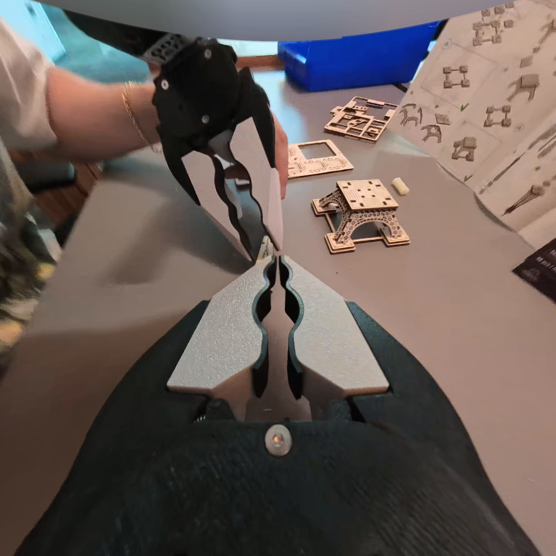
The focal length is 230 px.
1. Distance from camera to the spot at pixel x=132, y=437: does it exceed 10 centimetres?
No.
